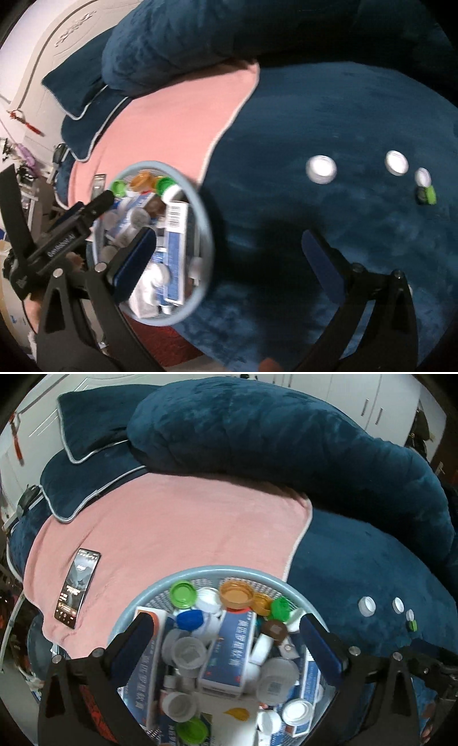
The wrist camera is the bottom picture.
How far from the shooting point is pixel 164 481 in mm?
426

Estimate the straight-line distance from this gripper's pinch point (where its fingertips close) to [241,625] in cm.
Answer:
5.2

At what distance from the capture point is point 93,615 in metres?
0.221

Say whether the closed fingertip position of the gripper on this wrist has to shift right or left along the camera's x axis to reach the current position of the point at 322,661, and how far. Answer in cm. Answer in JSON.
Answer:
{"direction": "right", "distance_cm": 4.8}

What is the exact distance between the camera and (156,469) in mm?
441

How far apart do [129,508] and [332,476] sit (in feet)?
1.581

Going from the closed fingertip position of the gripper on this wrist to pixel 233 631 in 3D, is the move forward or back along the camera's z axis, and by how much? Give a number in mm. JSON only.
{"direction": "forward", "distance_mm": 35}

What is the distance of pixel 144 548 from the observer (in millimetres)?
298

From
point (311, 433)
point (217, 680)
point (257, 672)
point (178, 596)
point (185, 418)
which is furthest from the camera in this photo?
point (185, 418)

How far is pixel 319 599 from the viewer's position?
272 millimetres

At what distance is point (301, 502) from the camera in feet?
1.389

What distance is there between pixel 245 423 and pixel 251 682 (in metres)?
0.467

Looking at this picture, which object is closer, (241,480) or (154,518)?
(154,518)

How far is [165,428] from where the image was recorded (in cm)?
34.1

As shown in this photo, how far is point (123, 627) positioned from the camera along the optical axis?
0.154 metres

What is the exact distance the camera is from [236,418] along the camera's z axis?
0.309 meters

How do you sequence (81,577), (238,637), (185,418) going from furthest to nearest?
(185,418) > (81,577) > (238,637)

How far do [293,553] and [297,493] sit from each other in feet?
0.712

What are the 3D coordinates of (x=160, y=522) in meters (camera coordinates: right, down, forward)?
(-0.139, -0.087, 0.335)

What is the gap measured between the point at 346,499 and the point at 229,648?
18.24 inches

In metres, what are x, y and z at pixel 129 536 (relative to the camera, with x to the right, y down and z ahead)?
(-0.195, -0.055, 0.307)

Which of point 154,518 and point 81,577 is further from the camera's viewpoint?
point 154,518

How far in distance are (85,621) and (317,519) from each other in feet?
1.816

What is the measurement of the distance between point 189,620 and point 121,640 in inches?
3.90

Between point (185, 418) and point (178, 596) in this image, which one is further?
point (185, 418)

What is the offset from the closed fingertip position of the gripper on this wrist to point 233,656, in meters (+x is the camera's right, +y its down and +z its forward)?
(0.004, 0.045, 0.008)

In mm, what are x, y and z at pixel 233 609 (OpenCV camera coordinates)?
(6, 51, 193)
